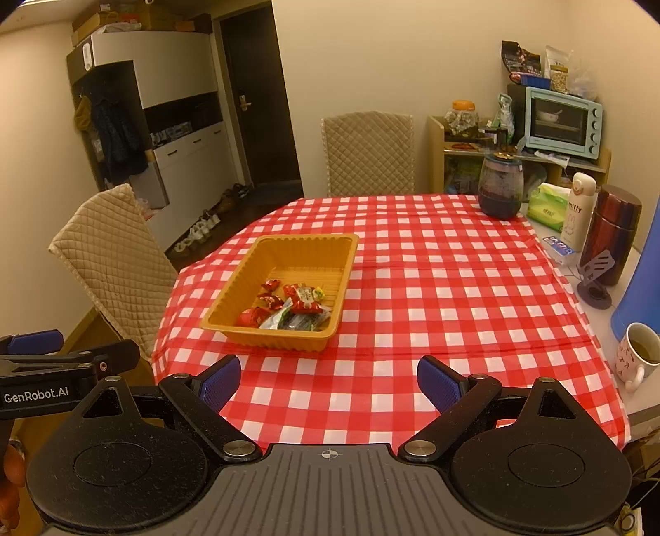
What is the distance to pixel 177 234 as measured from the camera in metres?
2.436

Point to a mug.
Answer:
(637, 354)

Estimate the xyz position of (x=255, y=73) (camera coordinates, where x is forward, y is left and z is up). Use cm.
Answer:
(272.7, 80.4, 231.7)

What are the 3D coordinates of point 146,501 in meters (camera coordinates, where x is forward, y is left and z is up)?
(0.036, 0.031, -0.037)

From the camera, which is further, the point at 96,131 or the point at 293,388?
the point at 96,131

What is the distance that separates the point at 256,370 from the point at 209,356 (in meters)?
0.095

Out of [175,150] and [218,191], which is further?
[218,191]

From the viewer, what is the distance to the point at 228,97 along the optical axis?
9.289ft

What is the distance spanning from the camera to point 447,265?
59.4cm

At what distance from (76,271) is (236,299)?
2.177ft

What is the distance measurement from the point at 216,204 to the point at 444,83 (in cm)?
247.7

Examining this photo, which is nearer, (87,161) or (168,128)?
(87,161)

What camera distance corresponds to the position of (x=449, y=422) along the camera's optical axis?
6.5cm

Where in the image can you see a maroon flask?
[610, 235]

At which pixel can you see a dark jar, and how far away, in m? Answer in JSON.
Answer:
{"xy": [500, 188], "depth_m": 0.676}

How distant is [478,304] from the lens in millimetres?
499

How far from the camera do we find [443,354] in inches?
16.79

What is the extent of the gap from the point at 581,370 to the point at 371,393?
33.6 centimetres

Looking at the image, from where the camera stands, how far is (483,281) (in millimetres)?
540

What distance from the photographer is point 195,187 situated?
261.1cm
